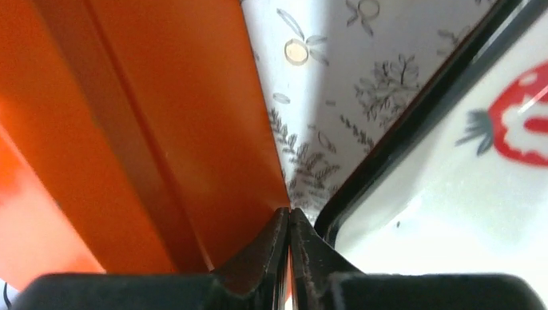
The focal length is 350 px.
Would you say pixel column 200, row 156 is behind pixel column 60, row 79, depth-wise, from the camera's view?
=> yes
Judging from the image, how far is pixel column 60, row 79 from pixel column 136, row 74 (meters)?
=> 0.017 m
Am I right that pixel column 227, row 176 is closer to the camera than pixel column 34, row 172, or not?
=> no
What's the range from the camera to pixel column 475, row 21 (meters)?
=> 0.081 m
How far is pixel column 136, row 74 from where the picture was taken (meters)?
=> 0.085 m
